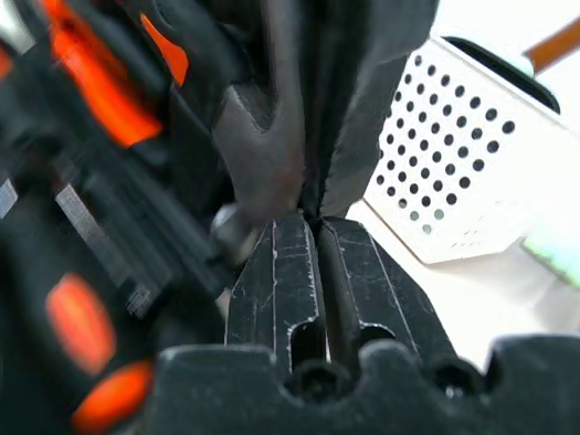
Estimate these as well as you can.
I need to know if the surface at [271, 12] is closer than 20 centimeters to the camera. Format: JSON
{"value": true}
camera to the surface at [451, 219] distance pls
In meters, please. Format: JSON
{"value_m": 0.301}
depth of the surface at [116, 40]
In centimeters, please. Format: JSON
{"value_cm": 17.3}
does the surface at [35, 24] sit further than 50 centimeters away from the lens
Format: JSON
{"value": false}
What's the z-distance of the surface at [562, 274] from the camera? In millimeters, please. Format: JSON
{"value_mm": 491}
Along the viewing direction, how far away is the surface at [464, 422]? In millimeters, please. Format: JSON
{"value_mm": 50}
